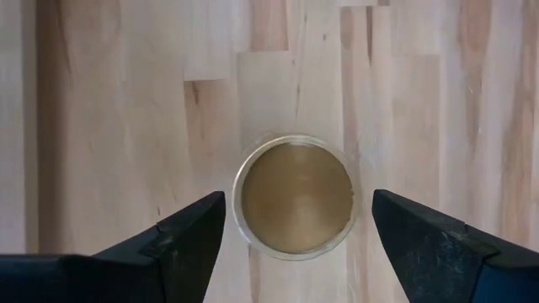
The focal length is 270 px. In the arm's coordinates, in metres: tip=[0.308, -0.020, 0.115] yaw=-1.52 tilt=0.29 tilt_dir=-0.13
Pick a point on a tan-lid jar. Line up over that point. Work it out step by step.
Tan-lid jar: pixel (294, 196)
Spot straight below the gripper: (293, 194)
Gap right in the picture ≈ 0.001 m
Gap up in the picture ≈ -0.001 m
Picture right, in the arm's axes = (cos(yaw), sin(yaw)) = (cos(-1.52), sin(-1.52)) = (0.051, -0.999)
Picture up, in the arm's axes = (-sin(yaw), cos(yaw)) = (0.999, 0.051)
Move = gap right · picture right + gap up · picture up = 0.001 · (0.051, -0.999) + (-0.001) · (0.999, 0.051) = (-0.001, -0.001) m
Target = tip + move = (0.308, -0.020) + (-0.001, -0.001) = (0.307, -0.021) m
Distance to move = √((-0.001)² + (-0.001)²) = 0.001 m
Lined up to begin with (within 0.02 m)? 0.001 < 0.02, so yes
